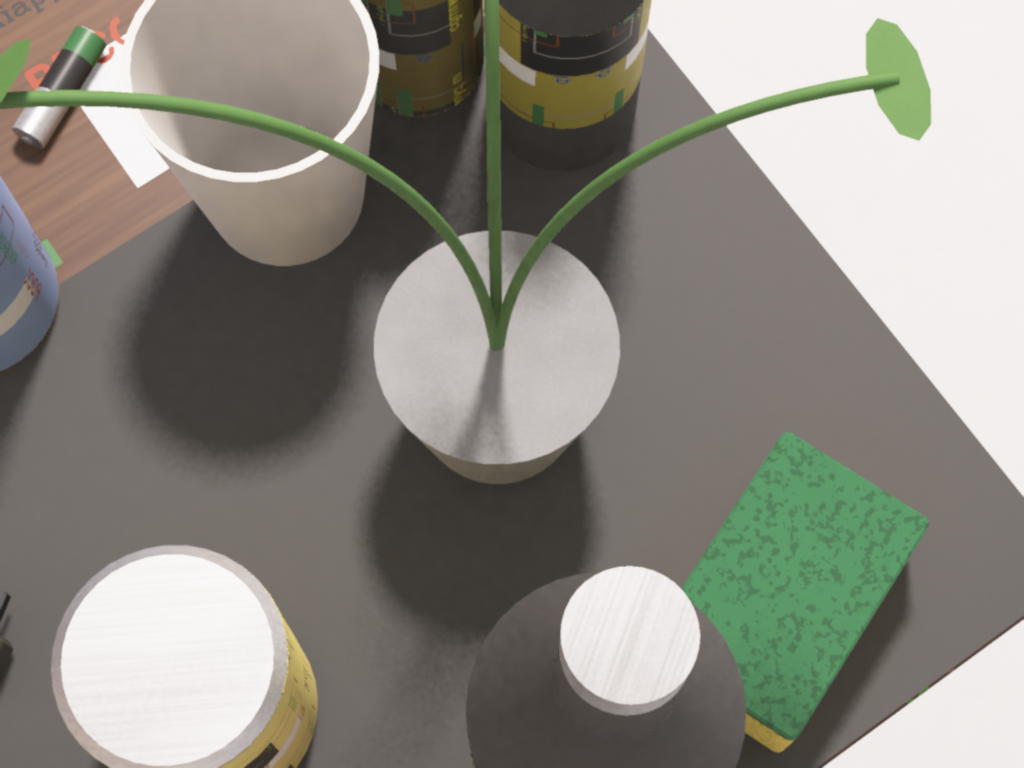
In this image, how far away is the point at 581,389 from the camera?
68.2 cm

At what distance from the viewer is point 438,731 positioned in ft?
2.37

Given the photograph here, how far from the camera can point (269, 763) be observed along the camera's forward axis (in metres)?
0.67

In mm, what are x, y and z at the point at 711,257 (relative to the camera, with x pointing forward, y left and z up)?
(778, -78, 49)

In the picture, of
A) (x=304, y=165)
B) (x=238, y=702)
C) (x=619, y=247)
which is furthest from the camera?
(x=619, y=247)

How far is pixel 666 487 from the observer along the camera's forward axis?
0.75 metres

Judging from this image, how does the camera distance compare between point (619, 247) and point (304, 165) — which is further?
point (619, 247)

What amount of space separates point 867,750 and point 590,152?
29.87 inches

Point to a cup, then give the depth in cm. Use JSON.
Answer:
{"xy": [272, 77], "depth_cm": 75.9}

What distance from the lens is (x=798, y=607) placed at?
0.70 metres

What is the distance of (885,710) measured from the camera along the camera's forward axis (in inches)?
28.57

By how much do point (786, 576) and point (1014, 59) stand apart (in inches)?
38.50

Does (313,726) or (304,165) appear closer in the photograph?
(304,165)

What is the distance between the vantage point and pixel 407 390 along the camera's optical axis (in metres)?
0.68

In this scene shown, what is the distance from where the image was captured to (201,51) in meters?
0.73

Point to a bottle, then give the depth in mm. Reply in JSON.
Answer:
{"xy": [605, 680], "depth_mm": 427}

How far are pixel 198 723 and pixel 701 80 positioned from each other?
1.04m

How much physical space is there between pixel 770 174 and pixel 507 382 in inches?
35.36

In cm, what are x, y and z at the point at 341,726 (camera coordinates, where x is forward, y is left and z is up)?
(72.4, 6.2, -12.4)
